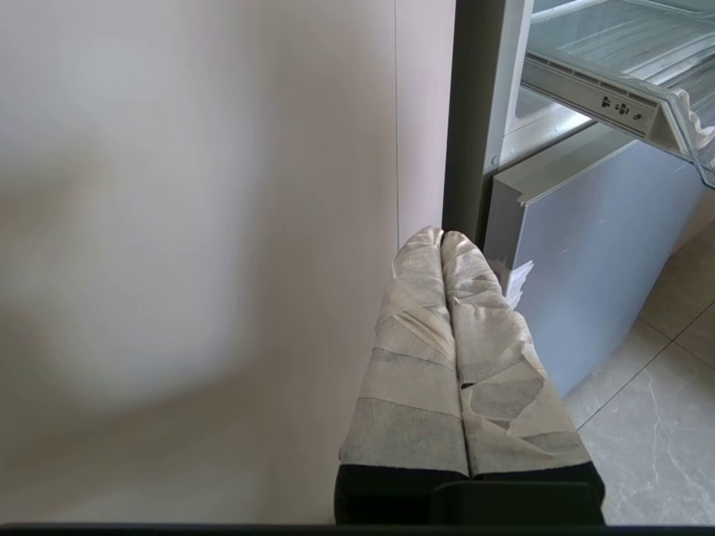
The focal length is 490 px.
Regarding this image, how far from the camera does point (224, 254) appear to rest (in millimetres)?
416

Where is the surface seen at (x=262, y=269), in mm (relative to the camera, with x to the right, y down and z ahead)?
(-86, 1, 452)

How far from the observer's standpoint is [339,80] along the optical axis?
381 millimetres

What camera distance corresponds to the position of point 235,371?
1.683 ft

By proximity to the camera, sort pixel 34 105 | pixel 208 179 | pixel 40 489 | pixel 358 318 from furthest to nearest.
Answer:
pixel 358 318
pixel 40 489
pixel 208 179
pixel 34 105

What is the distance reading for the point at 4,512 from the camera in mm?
441

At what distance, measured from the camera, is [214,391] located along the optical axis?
51.1 centimetres

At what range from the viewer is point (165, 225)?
36.8cm

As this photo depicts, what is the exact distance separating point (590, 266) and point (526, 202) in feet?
0.993

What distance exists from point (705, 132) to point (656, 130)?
5.8cm

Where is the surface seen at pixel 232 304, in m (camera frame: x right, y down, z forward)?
(-0.114, 0.032, 0.454)

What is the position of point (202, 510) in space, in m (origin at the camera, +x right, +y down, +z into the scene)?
(-0.196, 0.307, 0.633)

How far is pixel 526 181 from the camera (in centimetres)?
52.5

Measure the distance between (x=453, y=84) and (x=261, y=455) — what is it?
505 millimetres

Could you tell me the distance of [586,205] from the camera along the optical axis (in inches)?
23.44

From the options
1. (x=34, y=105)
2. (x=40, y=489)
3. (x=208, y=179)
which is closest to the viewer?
(x=34, y=105)

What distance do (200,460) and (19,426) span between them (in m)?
0.211

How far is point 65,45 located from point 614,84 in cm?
42.5

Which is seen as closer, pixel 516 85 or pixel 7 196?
pixel 7 196

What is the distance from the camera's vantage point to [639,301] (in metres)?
1.088

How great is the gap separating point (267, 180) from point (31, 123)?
0.156 metres

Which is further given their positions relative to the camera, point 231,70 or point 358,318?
point 358,318
